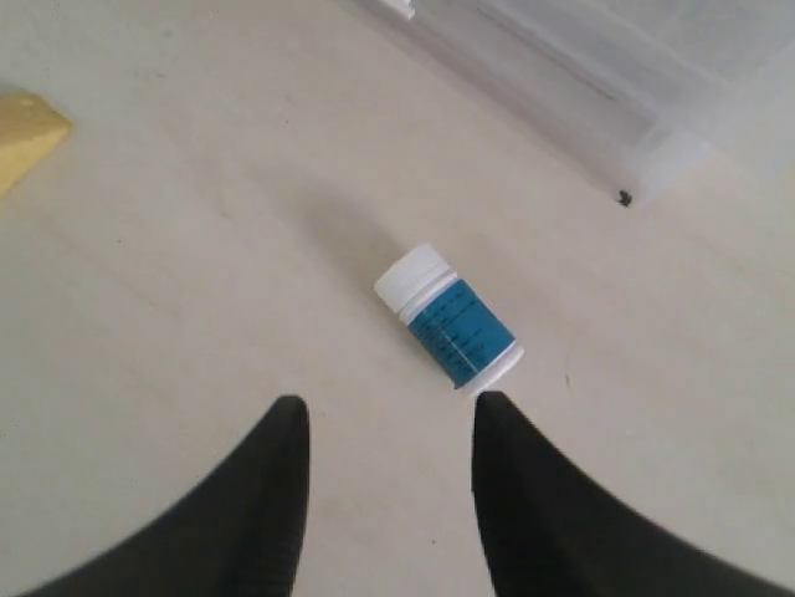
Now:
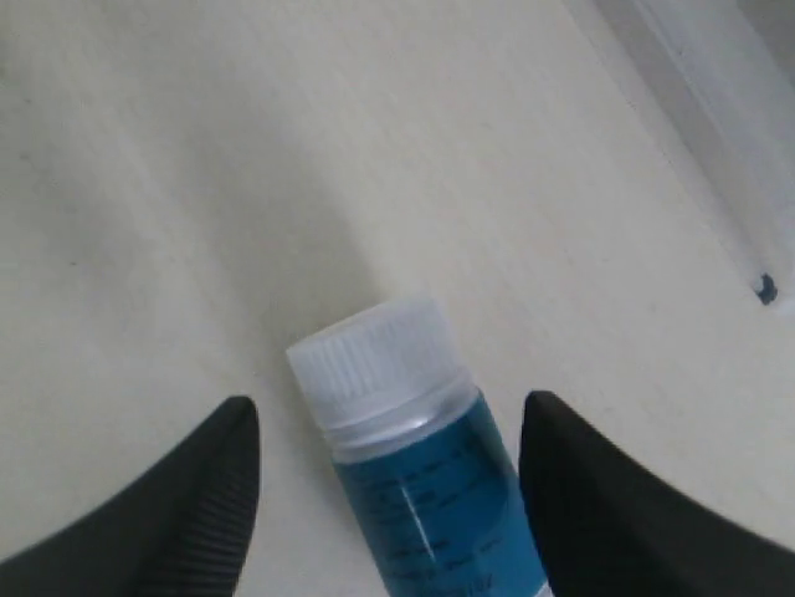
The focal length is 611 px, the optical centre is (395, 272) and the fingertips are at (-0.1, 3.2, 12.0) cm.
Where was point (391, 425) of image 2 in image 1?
[422, 297]
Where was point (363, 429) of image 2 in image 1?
[411, 303]
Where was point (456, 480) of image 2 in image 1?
[455, 309]
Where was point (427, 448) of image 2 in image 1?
[438, 299]
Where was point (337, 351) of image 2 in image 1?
[390, 274]
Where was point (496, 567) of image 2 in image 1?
[484, 339]
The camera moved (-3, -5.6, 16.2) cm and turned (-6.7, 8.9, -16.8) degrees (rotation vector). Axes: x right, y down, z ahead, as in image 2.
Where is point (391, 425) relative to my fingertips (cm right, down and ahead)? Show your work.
In image 1: (422, 297)
Lens distortion: small
Corrected for the turn = (422, 297) rotated by (6.7, -8.9, 16.8) degrees = (330, 219)
Disparity in y = 219 − 425 = -206 px
Pixels from centre = 219 − 272 = -53 px
Depth = (focal length × move down − pixels from centre × move ahead) / disparity = (611 × (-5.6) − (-53) × 16.2) / (-206) = (-3421.6 − (-858.6)) / (-206) = -2563 / (-206) = 12.4 cm
Right of the camera = (x − centre x) × depth / focal length = (391 − 395) × 12.4 / 611 = -0.1 cm
Down from the camera = (y − centre y) × depth / focal length = (425 − 272) × 12.4 / 611 = 3.1 cm
Offset = (right, down, depth) − fingertips = (-0.1, 3.1, 12.4) − (-0.1, 3.2, 12.0) = (0.0, -0.1, 0.4) cm
Would the fingertips close on that exact spot? yes
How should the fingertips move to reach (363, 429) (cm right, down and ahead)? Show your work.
In image 1: (411, 303)
Lens distortion: small
Corrected for the turn = (411, 303) rotated by (6.7, -8.9, 16.8) degrees = (318, 222)
Disparity in y = 222 − 429 = -207 px
Pixels from centre = 222 − 272 = -50 px
Depth = (focal length × move down − pixels from centre × move ahead) / disparity = (611 × (-5.6) − (-50) × 16.2) / (-207) = (-3421.6 − (-810)) / (-207) = -2611.6 / (-207) = 12.6 cm
Right of the camera = (x − centre x) × depth / focal length = (363 − 395) × 12.6 / 611 = -0.7 cm
Down from the camera = (y − centre y) × depth / focal length = (429 − 272) × 12.6 / 611 = 3.2 cm
Offset = (right, down, depth) − fingertips = (-0.7, 3.2, 12.6) − (-0.1, 3.2, 12.0) = (-0.6, 0.0, 0.6) cm
Would the fingertips close on that exact spot? maybe
